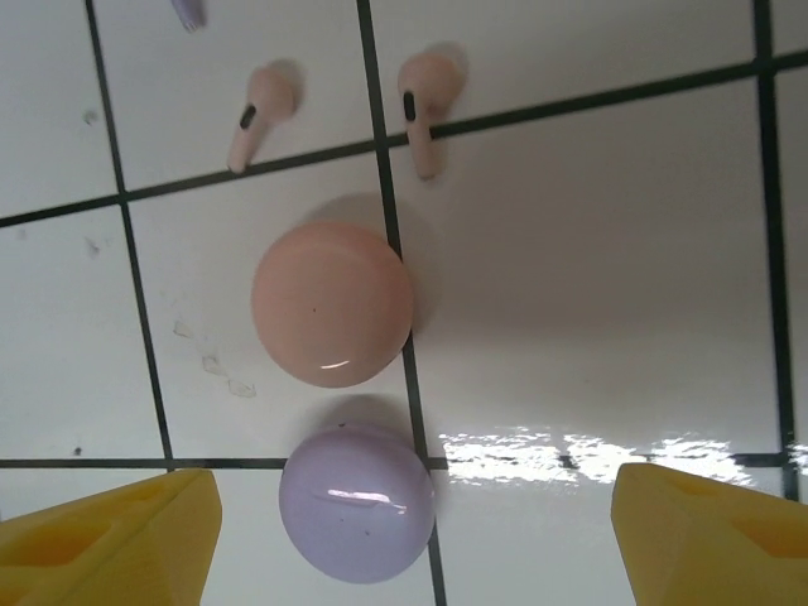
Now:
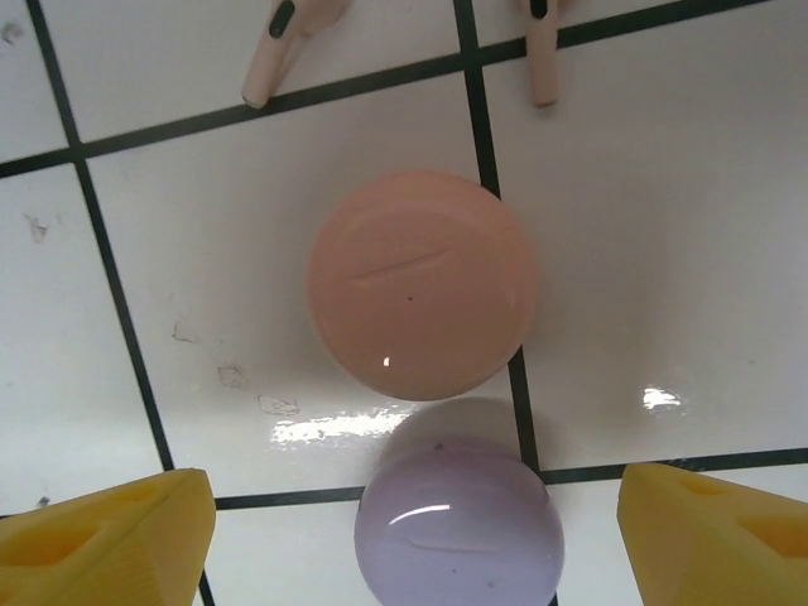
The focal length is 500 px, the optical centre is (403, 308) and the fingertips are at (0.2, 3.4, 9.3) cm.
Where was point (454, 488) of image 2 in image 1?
[349, 459]
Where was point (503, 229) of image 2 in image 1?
[383, 266]
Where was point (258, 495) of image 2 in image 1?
[223, 459]
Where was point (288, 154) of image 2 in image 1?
[257, 205]
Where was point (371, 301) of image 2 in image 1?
[292, 314]
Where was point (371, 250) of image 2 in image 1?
[293, 277]
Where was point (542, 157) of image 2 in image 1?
[428, 215]
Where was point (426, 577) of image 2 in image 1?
[326, 527]
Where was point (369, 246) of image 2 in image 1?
[292, 275]
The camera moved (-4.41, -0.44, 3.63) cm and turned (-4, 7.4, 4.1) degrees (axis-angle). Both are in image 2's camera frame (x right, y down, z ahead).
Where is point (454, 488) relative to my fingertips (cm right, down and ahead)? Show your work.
In image 1: (349, 459)
Lens distortion: small
With the camera's turn undone = (349, 459) rotated by (4, -7.4, -4.1) degrees = (294, 430)
Shift in x = 294 - 454 = -160 px
Pixels from centre = 294 - 403 = -109 px
Depth = (focal length * move right - pixels from centre * move ahead) / shift = (500 * (-4.41) - (-109) * 3.63) / (-160) = (-2205 - (-395.67)) / (-160) = -1809.33 / (-160) = 11.3 cm
Right of the camera = (x - centre x) * depth / focal length = (454 - 403) * 11.3 / 500 = 1.2 cm
Down from the camera = (y - centre y) * depth / focal length = (488 - 308) * 11.3 / 500 = 4.1 cm
From the fingertips = (right, down, depth) - fingertips = (1.2, 4.1, 11.3) - (0.2, 3.4, 9.3) = (1.0, 0.7, 2.0) cm
Would closing now pinch that exact spot? maybe
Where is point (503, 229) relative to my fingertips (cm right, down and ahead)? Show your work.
In image 1: (383, 266)
Lens distortion: small
With the camera's turn undone = (383, 266) rotated by (4, -7.4, -4.1) degrees = (313, 234)
Shift in x = 313 - 503 = -190 px
Pixels from centre = 313 - 403 = -90 px
Depth = (focal length * move right - pixels from centre * move ahead) / shift = (500 * (-4.41) - (-90) * 3.63) / (-190) = (-2205 - (-326.7)) / (-190) = -1878.3 / (-190) = 9.9 cm
Right of the camera = (x - centre x) * depth / focal length = (503 - 403) * 9.9 / 500 = 2.0 cm
Down from the camera = (y - centre y) * depth / focal length = (229 - 308) * 9.9 / 500 = -1.6 cm
From the fingertips = (right, down, depth) - fingertips = (2.0, -1.6, 9.9) - (0.2, 3.4, 9.3) = (1.8, -5.0, 0.6) cm
Would closing now pinch that exact spot? no
